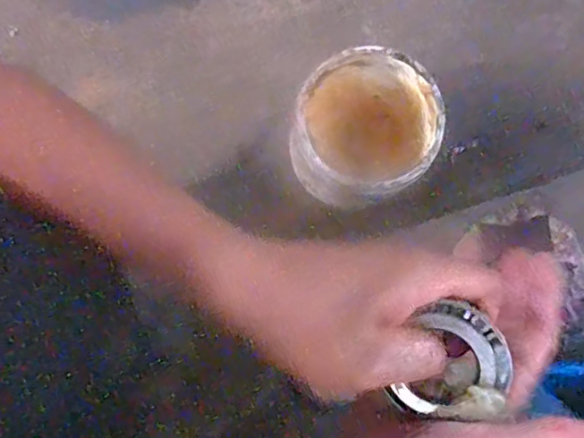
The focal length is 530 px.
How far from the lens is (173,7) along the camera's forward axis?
69.8 cm

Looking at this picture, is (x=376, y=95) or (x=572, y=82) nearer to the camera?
(x=376, y=95)

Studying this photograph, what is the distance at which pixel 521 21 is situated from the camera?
2.388 ft

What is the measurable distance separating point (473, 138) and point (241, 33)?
0.332 m

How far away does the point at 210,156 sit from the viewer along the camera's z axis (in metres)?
0.661

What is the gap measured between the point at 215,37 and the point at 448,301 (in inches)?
21.75

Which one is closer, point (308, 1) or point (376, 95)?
point (376, 95)

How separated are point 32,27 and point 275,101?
11.91 inches

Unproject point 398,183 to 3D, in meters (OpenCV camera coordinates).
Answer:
(0.110, -0.036, 0.548)

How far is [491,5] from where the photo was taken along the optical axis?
28.72 inches

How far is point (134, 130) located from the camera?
642mm

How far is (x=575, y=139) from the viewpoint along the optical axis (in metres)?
0.681

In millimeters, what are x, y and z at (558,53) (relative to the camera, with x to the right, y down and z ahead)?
(361, -225, 721)

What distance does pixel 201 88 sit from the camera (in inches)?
26.72

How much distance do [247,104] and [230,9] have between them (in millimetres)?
135

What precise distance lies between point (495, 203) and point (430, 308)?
0.453 metres

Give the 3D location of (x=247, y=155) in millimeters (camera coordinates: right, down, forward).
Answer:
(-56, -80, 661)

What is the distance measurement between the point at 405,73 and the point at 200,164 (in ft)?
0.872

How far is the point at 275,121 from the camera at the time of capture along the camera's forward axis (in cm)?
67.0

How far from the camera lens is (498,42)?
2.365 feet
